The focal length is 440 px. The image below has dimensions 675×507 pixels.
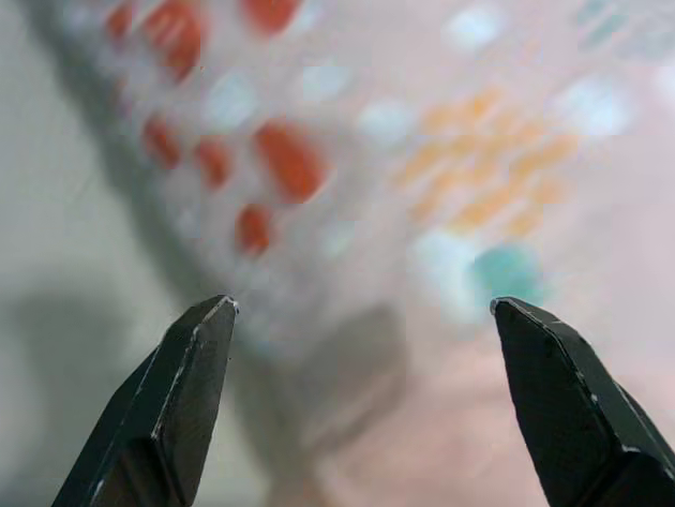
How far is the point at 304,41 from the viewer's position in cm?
18.4

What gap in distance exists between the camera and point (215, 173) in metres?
0.215

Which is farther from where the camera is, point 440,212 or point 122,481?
point 440,212

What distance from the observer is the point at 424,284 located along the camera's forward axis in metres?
0.161

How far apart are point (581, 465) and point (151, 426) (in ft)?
0.237

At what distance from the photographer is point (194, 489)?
0.267 feet

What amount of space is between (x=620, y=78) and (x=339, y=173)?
0.386ft

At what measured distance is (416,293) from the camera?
6.37 inches

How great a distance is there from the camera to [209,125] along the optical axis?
211 mm

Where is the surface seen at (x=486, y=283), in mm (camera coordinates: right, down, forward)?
(54, 11, 157)

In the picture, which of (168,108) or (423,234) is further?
(168,108)

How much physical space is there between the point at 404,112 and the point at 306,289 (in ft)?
0.272

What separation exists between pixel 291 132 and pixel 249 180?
32 millimetres

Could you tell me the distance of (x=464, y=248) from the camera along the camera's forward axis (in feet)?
0.527

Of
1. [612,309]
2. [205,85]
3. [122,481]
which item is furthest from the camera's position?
[205,85]

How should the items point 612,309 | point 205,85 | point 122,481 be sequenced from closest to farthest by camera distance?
point 122,481 → point 612,309 → point 205,85

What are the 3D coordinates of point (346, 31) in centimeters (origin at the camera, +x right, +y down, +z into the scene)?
(0.4, -9.5, 18.5)

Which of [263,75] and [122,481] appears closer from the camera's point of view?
[122,481]

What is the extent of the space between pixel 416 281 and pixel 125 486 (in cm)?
11.7

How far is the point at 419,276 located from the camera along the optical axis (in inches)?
6.39

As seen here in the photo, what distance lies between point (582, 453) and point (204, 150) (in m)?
0.200

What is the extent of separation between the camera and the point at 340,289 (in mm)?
174

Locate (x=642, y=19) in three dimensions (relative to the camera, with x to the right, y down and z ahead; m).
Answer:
(0.126, -0.097, 0.178)
